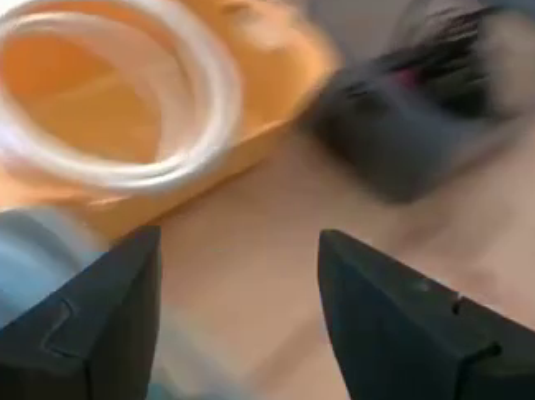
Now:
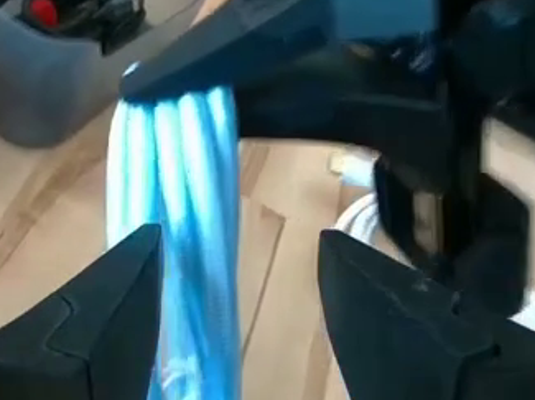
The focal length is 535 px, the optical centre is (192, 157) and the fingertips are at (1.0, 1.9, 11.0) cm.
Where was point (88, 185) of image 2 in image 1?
[437, 247]
